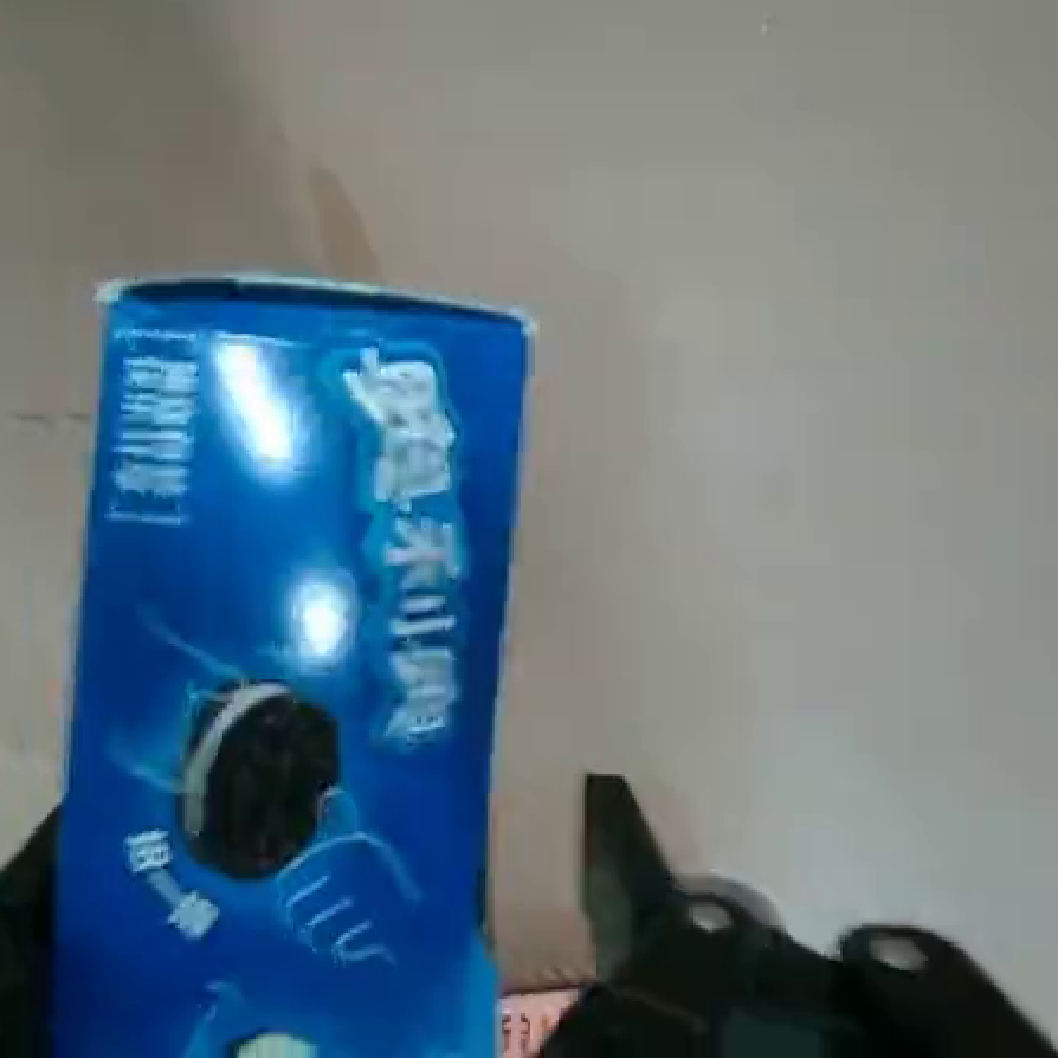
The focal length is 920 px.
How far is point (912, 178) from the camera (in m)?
0.406
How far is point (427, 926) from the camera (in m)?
0.165
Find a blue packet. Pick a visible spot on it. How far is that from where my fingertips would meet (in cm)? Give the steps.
Where the fingertips would meet: at (362, 801), depth ≈ 15.6 cm
Blue packet: at (299, 519), depth ≈ 15.9 cm
Forward = object depth - fingertip depth = 15.9 - 15.6 = 0.3 cm
Right of the fingertips ≈ -1.1 cm
Down from the fingertips ≈ -4.8 cm
Distance = √(forward² + right² + down²) = √(0.3² + (-1.1)² + (-4.8)²) = 4.9 cm
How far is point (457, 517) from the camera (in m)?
0.164
